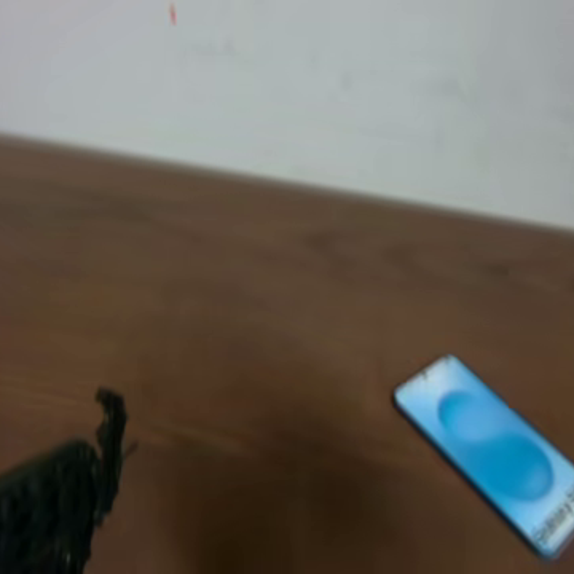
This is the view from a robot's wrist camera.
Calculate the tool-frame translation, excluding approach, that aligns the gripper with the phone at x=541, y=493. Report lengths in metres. right by 0.130 metres, down by 0.223 metres
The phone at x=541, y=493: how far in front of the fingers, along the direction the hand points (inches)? about 7.7 inches
